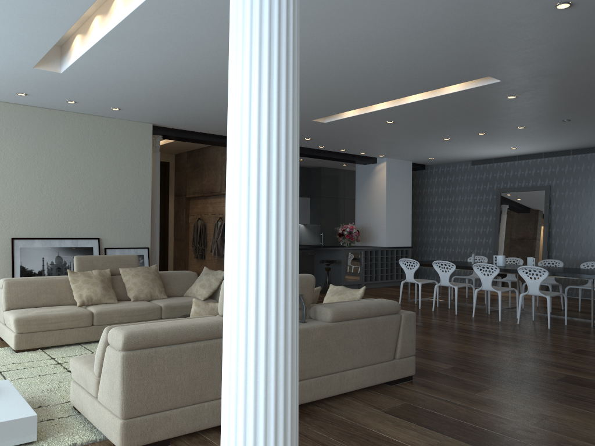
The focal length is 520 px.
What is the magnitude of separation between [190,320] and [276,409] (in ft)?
7.39

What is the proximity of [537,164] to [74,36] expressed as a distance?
30.7 feet

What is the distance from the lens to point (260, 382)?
1110mm

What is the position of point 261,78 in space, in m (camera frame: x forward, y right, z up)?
(1.13, -0.08, 0.32)

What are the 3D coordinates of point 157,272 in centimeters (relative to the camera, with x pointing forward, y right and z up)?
(667, -182, -64)

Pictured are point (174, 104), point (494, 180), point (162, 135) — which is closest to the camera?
point (174, 104)

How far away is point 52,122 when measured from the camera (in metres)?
7.42

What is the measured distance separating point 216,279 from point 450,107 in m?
3.93

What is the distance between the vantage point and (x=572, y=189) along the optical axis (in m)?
10.4

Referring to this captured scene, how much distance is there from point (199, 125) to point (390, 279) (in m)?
6.06

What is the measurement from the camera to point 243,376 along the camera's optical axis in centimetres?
111

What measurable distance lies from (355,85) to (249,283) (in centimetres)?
529

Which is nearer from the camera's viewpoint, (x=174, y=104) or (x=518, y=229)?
(x=174, y=104)

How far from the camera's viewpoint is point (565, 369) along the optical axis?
4.84 metres

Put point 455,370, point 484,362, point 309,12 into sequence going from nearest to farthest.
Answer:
point 309,12, point 455,370, point 484,362

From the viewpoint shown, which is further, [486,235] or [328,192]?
[328,192]

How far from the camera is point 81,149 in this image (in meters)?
7.67

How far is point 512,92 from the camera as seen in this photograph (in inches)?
247

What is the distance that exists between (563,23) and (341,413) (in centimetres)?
356

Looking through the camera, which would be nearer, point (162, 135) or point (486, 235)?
point (162, 135)

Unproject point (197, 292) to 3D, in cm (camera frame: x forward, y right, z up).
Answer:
(662, -128, -89)

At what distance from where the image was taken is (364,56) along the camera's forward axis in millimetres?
5049

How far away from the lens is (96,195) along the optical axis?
25.6 feet
